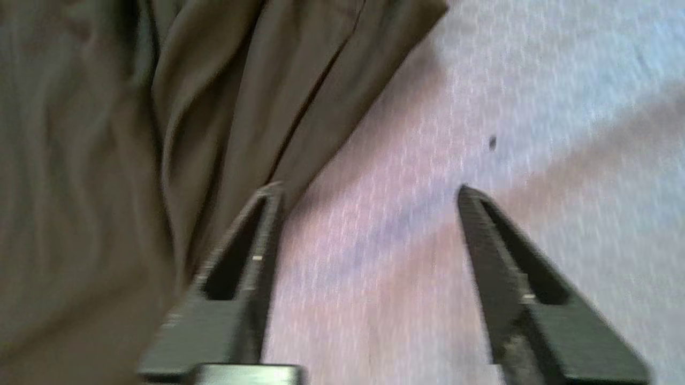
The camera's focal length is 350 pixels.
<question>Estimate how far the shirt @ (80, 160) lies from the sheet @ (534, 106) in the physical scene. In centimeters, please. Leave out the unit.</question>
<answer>25.2</answer>
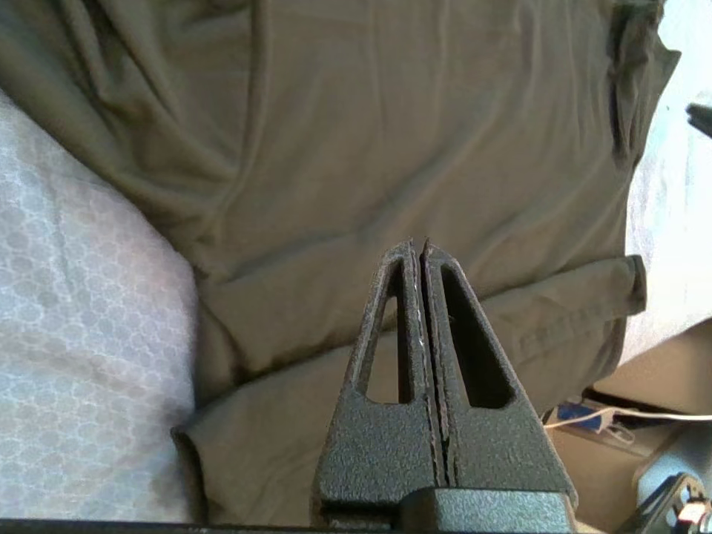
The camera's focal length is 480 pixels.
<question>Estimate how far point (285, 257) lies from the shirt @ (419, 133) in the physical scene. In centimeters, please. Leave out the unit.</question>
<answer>13.0</answer>
